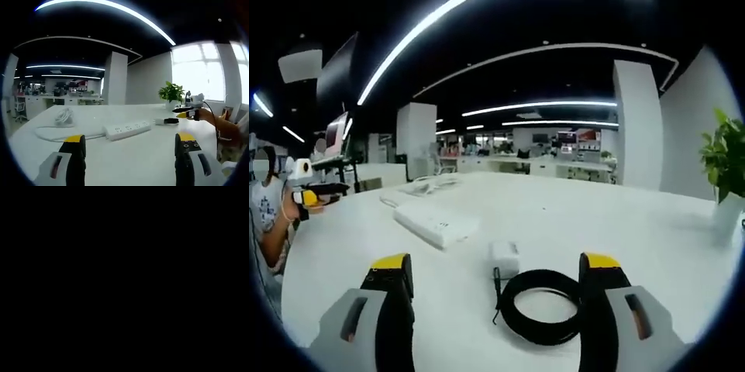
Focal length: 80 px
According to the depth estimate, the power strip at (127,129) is 0.3 m from the camera.
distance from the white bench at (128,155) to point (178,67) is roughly 2.7 m
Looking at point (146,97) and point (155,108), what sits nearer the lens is point (155,108).
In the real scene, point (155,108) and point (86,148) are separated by 0.9 m, point to point.
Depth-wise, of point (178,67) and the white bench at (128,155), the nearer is the white bench at (128,155).
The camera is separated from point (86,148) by 0.2 m.
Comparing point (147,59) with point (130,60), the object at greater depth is point (130,60).
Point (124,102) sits 3.2 m from the camera.
